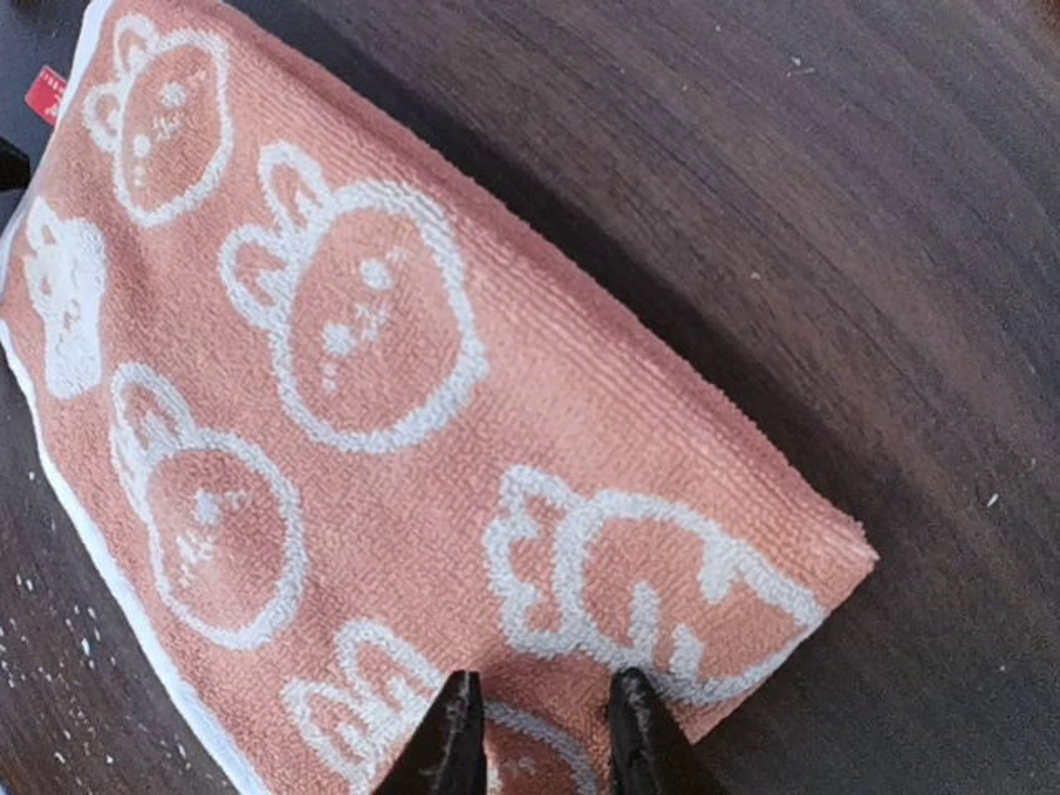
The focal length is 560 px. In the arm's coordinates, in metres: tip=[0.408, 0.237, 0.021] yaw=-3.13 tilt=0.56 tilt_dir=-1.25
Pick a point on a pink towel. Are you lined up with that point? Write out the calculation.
Pink towel: pixel (366, 451)
Going straight down, the gripper lands at: (547, 694)
Offset right in the picture ≈ -0.029 m
Offset up in the picture ≈ 0.045 m
Picture right, in the arm's axes = (cos(yaw), sin(yaw)) = (cos(-3.13), sin(-3.13)) = (-1.000, -0.012)
Picture up, in the arm's axes = (-sin(yaw), cos(yaw)) = (0.012, -1.000)
Move = offset right * picture right + offset up * picture up = -0.029 * (-1.000, -0.012) + 0.045 * (0.012, -1.000) = (0.030, -0.045) m
New position = tip + move = (0.408, 0.237) + (0.030, -0.045) = (0.438, 0.192) m
Distance to move = sqrt(0.030^2 + (-0.045)^2) = 0.054 m
Lined up (within 0.02 m)? 0.054 >= 0.02, so no
